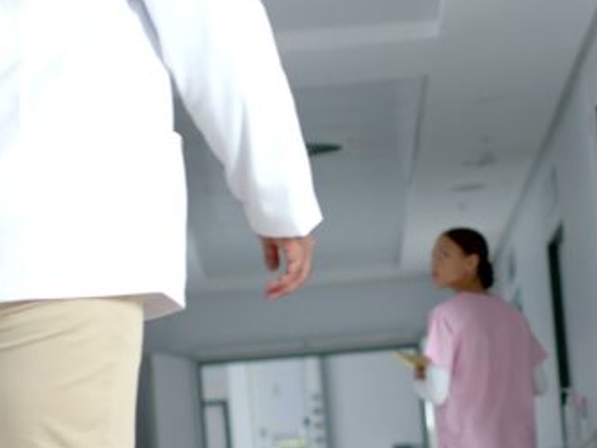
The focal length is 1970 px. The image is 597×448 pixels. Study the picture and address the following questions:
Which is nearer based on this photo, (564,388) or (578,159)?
(578,159)

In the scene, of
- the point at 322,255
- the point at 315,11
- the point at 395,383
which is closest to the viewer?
the point at 315,11

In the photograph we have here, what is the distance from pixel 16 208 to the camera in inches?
81.9

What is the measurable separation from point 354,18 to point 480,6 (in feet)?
1.78

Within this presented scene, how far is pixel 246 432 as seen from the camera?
1631 cm

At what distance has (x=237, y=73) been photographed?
223cm

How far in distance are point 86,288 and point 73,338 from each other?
0.18ft

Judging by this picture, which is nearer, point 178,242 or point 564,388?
point 178,242

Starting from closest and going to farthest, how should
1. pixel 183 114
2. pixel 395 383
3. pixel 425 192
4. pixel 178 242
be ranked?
1. pixel 178 242
2. pixel 183 114
3. pixel 425 192
4. pixel 395 383

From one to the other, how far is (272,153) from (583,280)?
278 inches

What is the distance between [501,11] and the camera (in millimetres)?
7598

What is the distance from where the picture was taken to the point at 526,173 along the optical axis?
1091 centimetres

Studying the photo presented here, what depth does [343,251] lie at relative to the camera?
12.9 m

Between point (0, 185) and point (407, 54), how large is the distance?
6156mm

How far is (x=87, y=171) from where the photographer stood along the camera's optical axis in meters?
2.11

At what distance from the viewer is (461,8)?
751 cm

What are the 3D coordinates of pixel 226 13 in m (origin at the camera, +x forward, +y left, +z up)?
(2.24, 0.08, 0.24)

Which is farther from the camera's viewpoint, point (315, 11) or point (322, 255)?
point (322, 255)

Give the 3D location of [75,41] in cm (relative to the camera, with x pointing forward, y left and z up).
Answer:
(216, 24, 20)

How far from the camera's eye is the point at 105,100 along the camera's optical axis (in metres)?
2.15

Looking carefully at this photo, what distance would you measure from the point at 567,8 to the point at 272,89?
5.58 metres

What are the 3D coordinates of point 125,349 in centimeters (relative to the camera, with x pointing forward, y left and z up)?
(212, 19, -13)

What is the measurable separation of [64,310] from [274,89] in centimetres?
38
